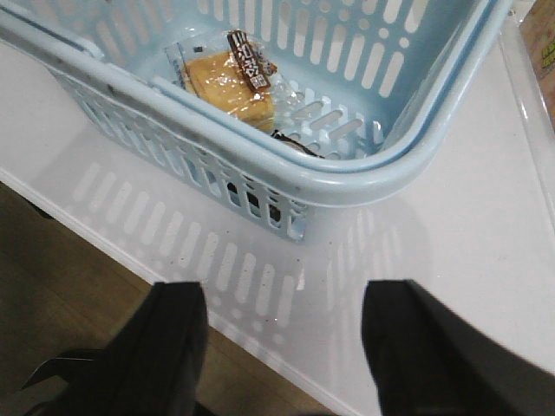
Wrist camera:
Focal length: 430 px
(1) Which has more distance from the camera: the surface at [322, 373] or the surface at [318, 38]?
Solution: The farther one is the surface at [318, 38].
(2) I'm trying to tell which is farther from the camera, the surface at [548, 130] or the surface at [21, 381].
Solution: The surface at [21, 381] is more distant.
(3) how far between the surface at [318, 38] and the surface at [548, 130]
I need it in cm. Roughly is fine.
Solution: My estimate is 25 centimetres.
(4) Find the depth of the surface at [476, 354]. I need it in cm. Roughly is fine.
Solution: It's 7 centimetres away.
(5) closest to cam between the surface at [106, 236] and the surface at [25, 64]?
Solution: That would be the surface at [106, 236].
